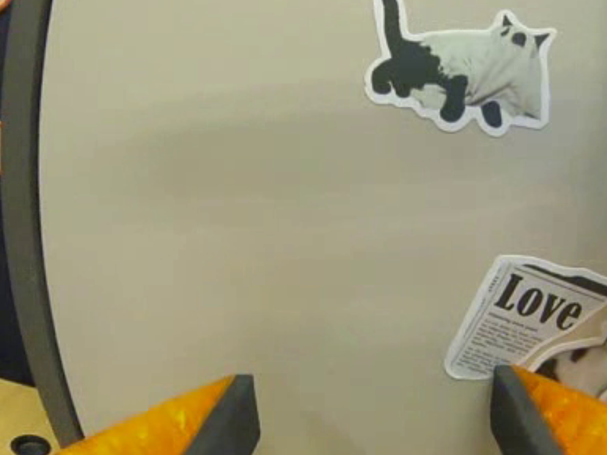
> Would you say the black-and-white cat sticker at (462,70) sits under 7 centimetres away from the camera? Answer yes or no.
no
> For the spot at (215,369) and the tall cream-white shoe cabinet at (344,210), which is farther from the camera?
Seen from the camera, of the spot at (215,369) and the tall cream-white shoe cabinet at (344,210) the further one is the spot at (215,369).
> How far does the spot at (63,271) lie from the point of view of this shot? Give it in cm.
The estimated depth of the spot at (63,271) from the camera is 19.4 centimetres.
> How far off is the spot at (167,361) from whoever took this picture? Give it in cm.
The distance between the lens and the spot at (167,361) is 19.4 centimetres.
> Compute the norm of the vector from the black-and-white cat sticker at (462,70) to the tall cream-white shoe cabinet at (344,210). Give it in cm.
The actual distance between the black-and-white cat sticker at (462,70) and the tall cream-white shoe cabinet at (344,210) is close to 6.1 centimetres.
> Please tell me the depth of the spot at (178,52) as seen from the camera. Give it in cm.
The spot at (178,52) appears at a camera distance of 15.6 centimetres.
